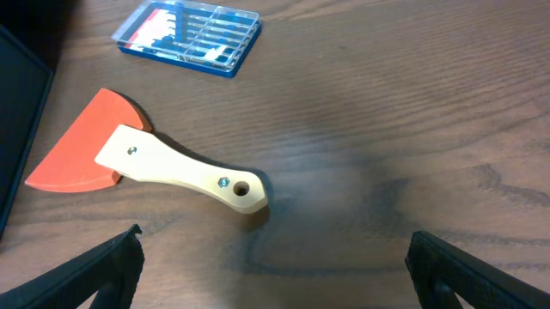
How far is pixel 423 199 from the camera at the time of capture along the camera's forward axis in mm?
181

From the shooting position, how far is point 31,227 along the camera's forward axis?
19.9 centimetres

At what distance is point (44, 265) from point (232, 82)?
0.190 meters

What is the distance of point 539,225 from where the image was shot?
0.547 ft

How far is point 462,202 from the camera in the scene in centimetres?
17.7

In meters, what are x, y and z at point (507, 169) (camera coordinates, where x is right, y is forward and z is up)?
(0.157, 0.184, -0.011)

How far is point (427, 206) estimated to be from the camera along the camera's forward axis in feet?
0.585

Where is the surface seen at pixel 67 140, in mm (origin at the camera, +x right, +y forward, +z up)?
(-166, 224, 10)

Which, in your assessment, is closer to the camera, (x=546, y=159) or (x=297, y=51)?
(x=546, y=159)

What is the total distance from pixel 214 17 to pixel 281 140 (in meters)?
0.155

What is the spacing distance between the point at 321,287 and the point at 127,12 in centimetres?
33.5

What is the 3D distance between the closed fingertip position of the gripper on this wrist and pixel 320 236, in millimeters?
89

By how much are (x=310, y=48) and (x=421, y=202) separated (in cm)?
16.0

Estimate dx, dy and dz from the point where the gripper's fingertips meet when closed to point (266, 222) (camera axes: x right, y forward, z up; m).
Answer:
(-0.003, 0.089, -0.011)

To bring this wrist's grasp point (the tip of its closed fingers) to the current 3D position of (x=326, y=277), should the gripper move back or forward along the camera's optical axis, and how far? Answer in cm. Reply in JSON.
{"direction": "forward", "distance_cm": 7.0}

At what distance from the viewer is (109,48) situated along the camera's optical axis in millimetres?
282

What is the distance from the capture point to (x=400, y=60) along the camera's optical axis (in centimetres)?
23.7

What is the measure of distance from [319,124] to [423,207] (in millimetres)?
91

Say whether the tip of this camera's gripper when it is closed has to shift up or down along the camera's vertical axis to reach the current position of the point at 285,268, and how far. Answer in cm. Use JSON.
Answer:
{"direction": "down", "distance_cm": 3.5}

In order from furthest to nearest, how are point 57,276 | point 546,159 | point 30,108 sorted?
point 30,108 > point 546,159 > point 57,276

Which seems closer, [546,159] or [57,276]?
[57,276]

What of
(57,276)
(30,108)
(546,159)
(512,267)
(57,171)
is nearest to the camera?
(57,276)

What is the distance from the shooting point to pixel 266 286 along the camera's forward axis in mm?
166

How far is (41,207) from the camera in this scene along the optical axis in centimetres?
20.5

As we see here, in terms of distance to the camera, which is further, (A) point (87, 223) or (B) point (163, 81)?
(B) point (163, 81)

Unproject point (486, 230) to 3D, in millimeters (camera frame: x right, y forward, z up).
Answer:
(131, 168, -47)

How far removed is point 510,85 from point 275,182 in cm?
19.8
